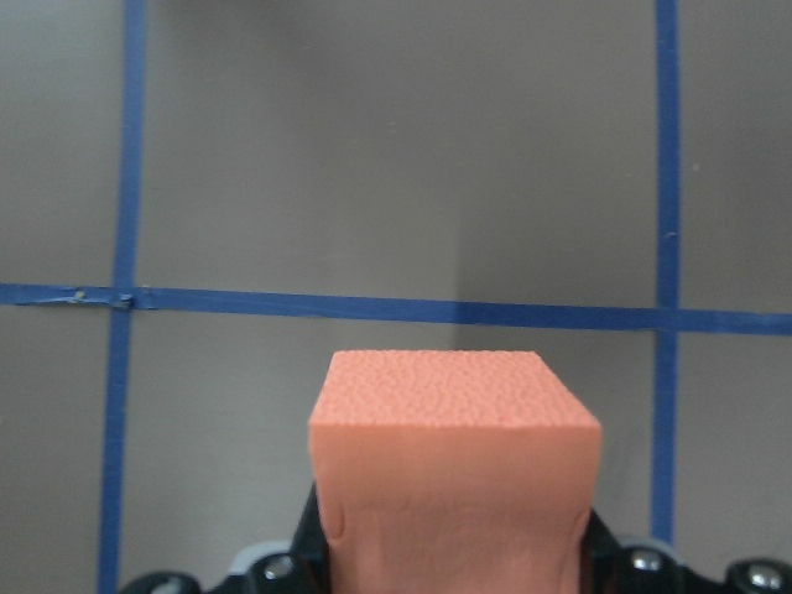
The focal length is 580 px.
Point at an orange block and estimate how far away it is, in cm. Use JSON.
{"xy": [454, 458], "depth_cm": 12.0}
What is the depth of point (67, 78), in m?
0.265
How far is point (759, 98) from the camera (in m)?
0.251
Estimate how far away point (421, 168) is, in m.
0.257
